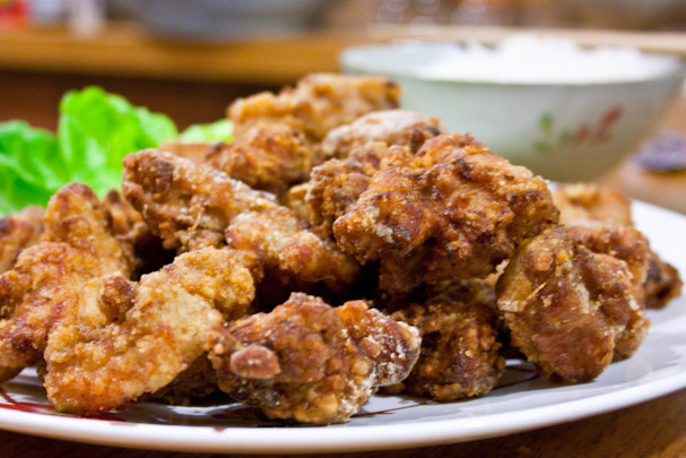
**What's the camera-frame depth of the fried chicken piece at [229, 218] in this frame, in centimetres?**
around 33.0 centimetres

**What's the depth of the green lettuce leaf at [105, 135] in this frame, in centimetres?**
around 48.9 centimetres

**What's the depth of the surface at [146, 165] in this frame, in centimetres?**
around 33.1 centimetres

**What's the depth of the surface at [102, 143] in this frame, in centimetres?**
around 48.5 centimetres

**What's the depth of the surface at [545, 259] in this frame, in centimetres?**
around 30.2 centimetres

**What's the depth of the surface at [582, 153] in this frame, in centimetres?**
around 50.3 centimetres

